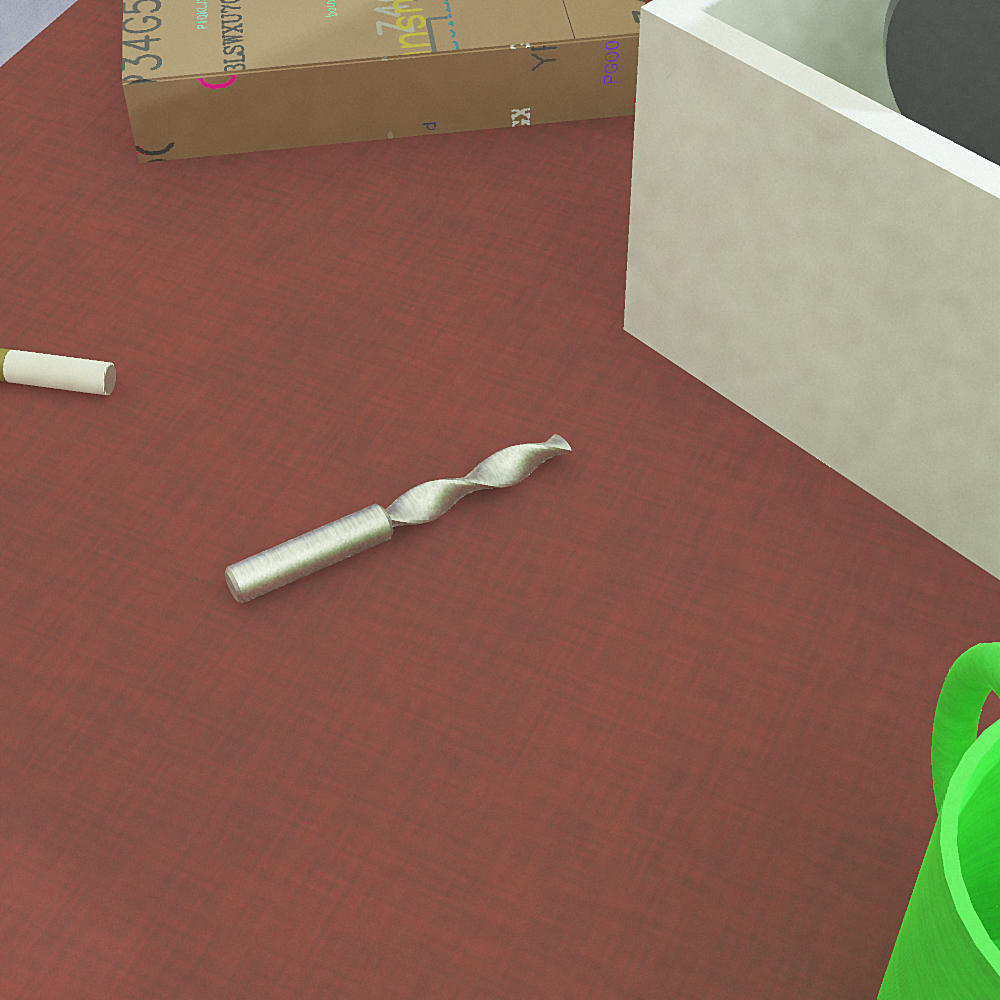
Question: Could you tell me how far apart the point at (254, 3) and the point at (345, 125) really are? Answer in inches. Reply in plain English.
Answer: ~2.3 inches

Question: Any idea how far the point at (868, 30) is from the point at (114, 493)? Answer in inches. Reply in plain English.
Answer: Looks like 11.0 inches.

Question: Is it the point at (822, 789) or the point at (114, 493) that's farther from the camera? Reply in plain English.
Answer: Probably the point at (114, 493).

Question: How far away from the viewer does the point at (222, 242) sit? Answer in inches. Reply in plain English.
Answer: I'd estimate 23.3 inches.

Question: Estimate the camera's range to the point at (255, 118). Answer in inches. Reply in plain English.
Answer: About 24.2 inches from the camera.

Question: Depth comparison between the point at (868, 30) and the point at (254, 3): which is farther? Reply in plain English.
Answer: The point at (254, 3) is the farther one.

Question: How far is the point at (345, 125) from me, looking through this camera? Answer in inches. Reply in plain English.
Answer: Looks like 24.5 inches.

